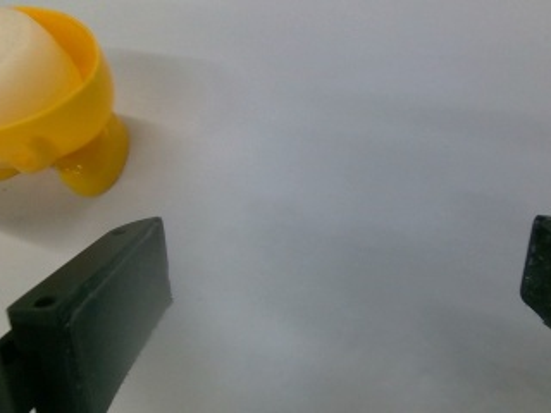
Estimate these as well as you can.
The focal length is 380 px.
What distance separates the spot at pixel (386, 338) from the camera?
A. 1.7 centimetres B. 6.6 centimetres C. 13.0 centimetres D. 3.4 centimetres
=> C.
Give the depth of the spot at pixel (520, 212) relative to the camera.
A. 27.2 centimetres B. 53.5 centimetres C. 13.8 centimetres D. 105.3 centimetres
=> C.
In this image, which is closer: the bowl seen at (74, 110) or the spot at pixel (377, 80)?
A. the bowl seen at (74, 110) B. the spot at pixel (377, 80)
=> A.
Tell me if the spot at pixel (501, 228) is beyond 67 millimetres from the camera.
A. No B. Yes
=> B.
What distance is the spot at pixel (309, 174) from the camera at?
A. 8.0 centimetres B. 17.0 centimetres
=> B.
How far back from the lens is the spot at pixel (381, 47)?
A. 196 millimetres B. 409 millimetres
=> A.
